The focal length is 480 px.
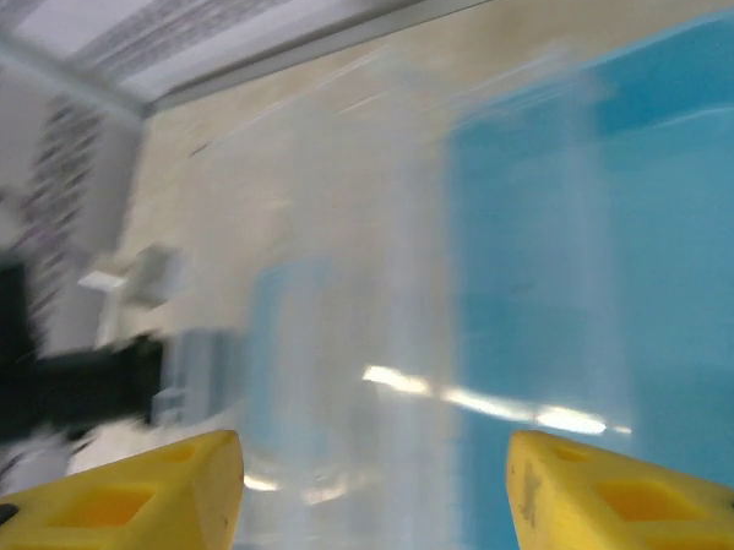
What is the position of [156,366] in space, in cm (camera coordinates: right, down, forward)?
(-14.1, 6.1, 32.3)

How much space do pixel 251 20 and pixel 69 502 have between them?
0.552 m

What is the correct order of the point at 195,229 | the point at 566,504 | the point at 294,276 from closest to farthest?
the point at 566,504 → the point at 294,276 → the point at 195,229

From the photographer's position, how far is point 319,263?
0.426m

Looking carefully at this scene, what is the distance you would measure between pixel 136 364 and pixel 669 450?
0.320 meters

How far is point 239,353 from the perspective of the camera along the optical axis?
0.469m

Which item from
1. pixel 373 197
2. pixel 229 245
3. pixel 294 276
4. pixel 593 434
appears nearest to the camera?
pixel 593 434

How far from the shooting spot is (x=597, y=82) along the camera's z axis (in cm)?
30.3

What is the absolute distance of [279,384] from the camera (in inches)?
16.78

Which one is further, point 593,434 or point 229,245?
point 229,245

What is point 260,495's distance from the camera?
1.358ft

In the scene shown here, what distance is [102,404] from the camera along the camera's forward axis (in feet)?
1.028

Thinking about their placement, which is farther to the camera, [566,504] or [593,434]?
[593,434]

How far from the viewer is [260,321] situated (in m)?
0.460

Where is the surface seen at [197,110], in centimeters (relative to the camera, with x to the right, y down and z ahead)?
(-21.8, -21.2, 61.9)

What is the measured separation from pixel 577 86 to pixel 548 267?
0.123 meters

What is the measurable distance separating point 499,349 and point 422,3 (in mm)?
318

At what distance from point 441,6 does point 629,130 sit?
21.3 centimetres

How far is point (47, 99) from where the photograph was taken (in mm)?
672

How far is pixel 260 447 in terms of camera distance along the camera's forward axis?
426 millimetres

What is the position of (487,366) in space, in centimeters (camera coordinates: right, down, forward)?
(7.8, 6.0, 31.3)

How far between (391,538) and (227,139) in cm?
44.9

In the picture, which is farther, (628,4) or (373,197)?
(373,197)
